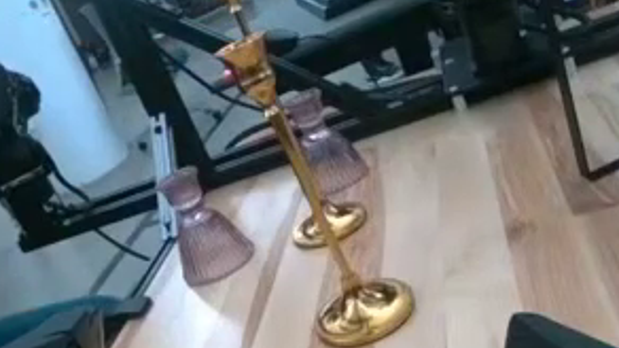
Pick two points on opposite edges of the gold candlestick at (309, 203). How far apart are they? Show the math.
True size ≈ 19.8 cm
Edge pixels: (231, 46), (377, 338)
Size in pixels = √((377 − 231)² + (338 − 46)²) = 326 px
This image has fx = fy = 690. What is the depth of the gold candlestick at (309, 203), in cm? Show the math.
Depth = focal length × true size ÷ size in pixels = 690 × 19.8 ÷ 326 = 41.9 cm
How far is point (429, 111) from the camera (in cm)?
74.6
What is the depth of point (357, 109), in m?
0.766
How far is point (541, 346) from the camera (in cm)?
9.6
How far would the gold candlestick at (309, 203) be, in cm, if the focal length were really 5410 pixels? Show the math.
Depth = focal length × true size ÷ size in pixels = 5410 × 19.8 ÷ 326 = 328.6 cm
